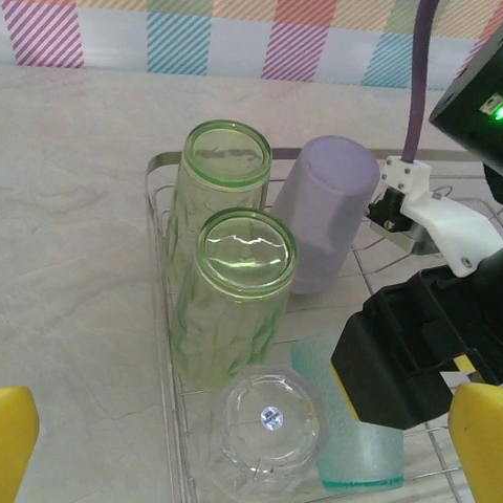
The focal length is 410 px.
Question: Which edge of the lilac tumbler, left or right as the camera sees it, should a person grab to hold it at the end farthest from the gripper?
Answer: right

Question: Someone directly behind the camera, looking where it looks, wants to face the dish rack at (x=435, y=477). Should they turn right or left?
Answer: right

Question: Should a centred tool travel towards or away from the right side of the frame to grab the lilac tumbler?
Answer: towards

